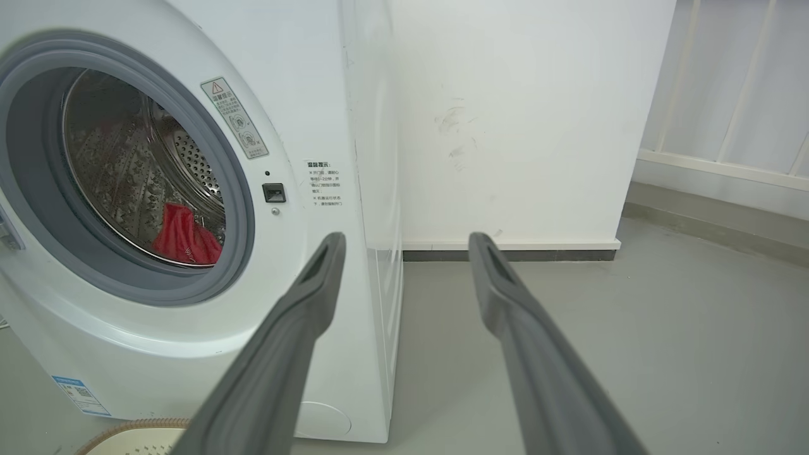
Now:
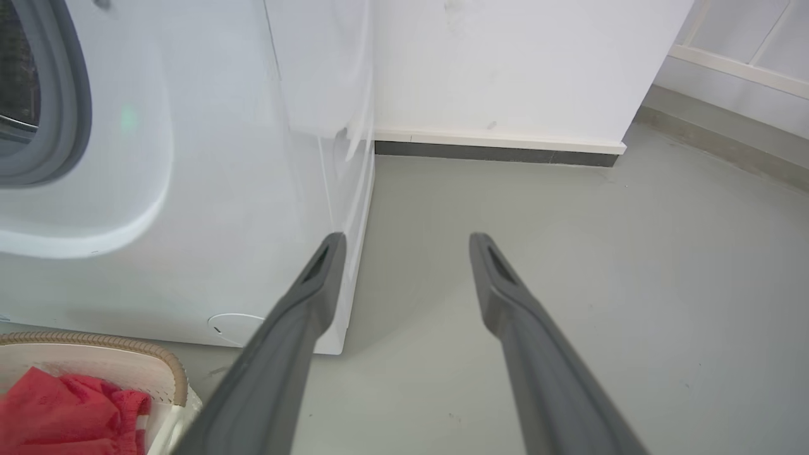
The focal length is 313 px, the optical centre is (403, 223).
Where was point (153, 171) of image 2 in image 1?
[278, 294]
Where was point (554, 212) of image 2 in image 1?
[565, 305]
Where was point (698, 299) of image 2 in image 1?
[709, 377]
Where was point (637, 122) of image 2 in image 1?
[630, 218]
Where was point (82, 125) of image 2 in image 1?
[242, 268]
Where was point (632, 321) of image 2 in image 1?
[648, 401]
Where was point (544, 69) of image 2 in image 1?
[535, 189]
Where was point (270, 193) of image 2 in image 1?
[353, 305]
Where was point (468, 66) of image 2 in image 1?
[474, 191]
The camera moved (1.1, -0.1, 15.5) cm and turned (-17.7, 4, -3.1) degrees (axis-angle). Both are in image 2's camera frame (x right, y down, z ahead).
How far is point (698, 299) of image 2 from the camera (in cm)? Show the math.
In image 1: (709, 377)
Lens distortion: too large to triangulate
Depth ≈ 57.8 cm
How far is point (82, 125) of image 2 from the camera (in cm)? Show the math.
In image 1: (242, 268)
Lens distortion: too large to triangulate
Depth ≈ 22.6 cm
